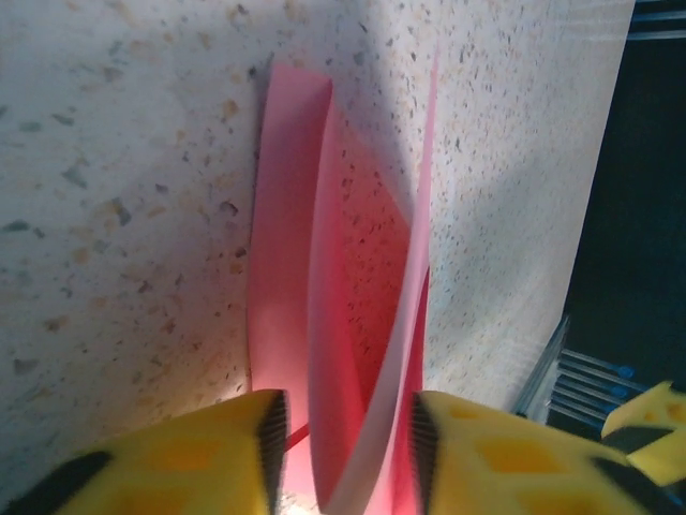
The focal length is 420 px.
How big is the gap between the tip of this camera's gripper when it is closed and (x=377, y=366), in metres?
0.066

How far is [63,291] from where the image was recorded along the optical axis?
0.213 ft

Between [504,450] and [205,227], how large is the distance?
66 millimetres

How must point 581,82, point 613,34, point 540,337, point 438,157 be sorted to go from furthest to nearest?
point 540,337
point 613,34
point 581,82
point 438,157

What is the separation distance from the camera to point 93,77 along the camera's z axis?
0.200 feet

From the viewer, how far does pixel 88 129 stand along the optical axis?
0.062 meters

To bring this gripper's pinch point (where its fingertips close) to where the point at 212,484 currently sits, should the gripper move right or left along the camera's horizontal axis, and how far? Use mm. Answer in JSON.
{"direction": "left", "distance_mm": 19}

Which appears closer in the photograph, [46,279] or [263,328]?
[46,279]

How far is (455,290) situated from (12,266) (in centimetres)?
17.8

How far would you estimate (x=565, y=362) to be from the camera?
0.638 metres

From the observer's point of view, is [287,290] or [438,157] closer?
[287,290]

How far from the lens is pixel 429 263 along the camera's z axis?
17.0 centimetres

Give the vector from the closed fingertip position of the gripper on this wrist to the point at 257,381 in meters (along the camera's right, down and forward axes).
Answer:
(-0.023, -0.003, 0.012)

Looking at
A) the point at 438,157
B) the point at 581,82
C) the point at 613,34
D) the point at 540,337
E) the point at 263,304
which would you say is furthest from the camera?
the point at 540,337

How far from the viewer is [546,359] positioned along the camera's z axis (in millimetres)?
537

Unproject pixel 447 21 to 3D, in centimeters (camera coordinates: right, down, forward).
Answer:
(3.4, -7.7, 13.6)

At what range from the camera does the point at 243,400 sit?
82 millimetres

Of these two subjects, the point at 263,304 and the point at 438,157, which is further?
the point at 438,157

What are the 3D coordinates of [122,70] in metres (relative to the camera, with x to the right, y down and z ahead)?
(-0.034, -0.029, 0.064)

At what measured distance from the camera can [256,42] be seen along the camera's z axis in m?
0.081

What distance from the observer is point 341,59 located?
0.332 ft

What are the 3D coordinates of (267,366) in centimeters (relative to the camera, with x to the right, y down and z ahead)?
(-1.9, 2.8, 10.5)

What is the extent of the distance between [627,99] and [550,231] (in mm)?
269

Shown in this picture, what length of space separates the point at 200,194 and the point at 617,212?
1.958 ft

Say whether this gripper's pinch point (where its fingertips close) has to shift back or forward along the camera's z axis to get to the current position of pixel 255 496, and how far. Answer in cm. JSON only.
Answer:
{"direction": "back", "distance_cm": 2.0}

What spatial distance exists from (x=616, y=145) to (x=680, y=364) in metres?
0.301

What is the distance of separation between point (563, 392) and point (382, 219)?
659 millimetres
